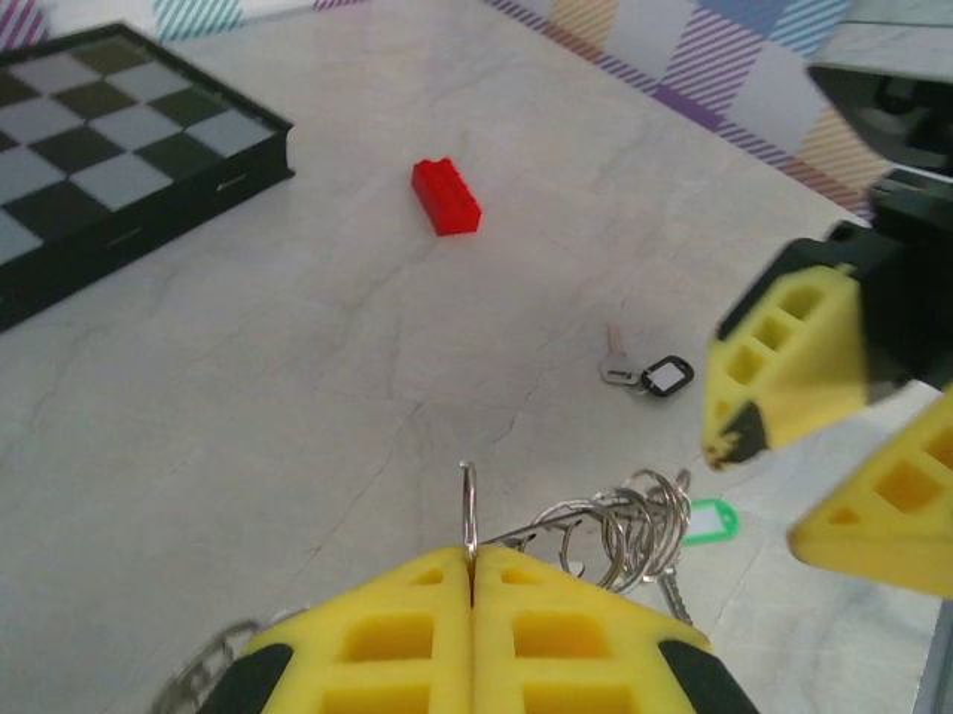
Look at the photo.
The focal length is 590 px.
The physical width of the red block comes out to 0.04 metres.
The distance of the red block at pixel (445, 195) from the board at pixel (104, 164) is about 0.22 metres.
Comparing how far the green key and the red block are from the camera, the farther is the red block.
